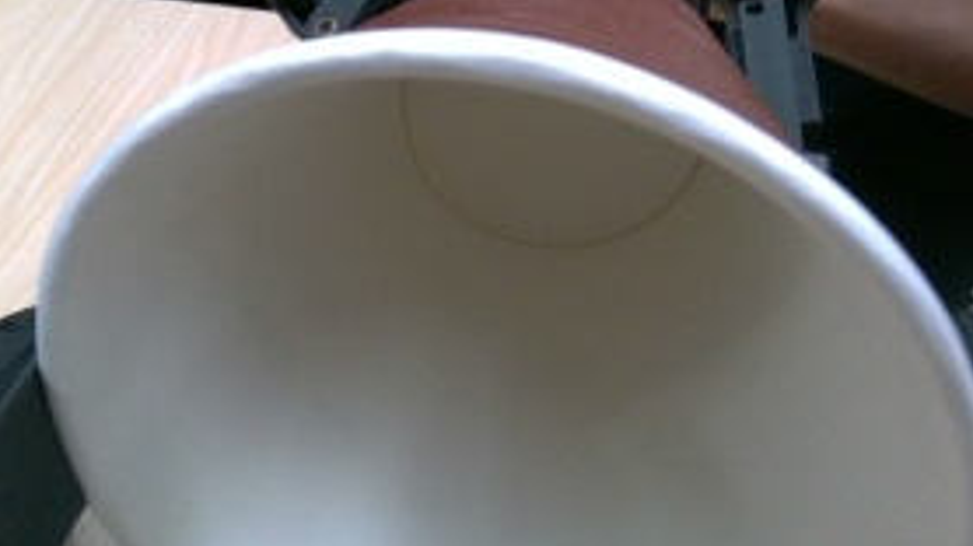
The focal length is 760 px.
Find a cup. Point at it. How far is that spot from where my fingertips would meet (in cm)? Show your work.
Where the fingertips would meet: at (439, 327), depth: about 11.4 cm
Cup: at (526, 365), depth: about 12.1 cm
Ahead = object depth - fingertip depth = 12.1 - 11.4 = 0.7 cm
Right of the fingertips: about 1.5 cm
Down from the fingertips: about 0.7 cm
Straight-line distance = sqrt(ahead^2 + right^2 + down^2) = sqrt(0.7^2 + 1.5^2 + 0.7^2) = 1.8 cm
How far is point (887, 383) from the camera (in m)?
0.07
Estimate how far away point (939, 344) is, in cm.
5.4
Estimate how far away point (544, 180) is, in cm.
13.9
